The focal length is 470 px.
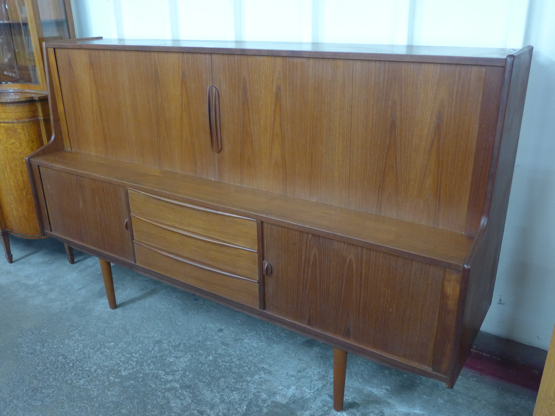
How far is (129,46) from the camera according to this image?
1963mm

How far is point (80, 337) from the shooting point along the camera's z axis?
227cm

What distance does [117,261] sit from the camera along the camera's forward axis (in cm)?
223

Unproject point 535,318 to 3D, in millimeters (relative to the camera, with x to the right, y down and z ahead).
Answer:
(1128, 482, 2041)

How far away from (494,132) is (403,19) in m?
0.79

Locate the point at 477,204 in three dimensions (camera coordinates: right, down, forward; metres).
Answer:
(0.60, -0.01, 1.39)

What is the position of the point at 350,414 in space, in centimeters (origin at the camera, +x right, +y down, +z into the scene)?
(28, 80, 181)

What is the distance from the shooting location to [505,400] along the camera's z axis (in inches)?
72.7

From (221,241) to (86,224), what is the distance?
0.86m

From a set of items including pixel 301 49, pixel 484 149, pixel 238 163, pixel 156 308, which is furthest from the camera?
pixel 156 308

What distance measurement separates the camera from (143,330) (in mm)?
2316

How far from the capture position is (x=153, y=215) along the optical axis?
1987 millimetres

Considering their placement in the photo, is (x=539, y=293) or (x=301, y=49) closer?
(x=301, y=49)

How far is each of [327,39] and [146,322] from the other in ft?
5.33

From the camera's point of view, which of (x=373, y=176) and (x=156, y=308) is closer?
(x=373, y=176)

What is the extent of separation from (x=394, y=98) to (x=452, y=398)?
123cm

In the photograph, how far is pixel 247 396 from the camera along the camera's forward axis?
6.21 ft

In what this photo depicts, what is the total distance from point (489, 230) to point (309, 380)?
978mm

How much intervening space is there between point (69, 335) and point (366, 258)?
1607mm

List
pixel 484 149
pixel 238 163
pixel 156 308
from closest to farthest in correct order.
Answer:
1. pixel 484 149
2. pixel 238 163
3. pixel 156 308

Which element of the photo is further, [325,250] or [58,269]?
[58,269]

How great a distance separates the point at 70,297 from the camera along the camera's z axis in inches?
103

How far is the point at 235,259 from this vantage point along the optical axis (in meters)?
1.79
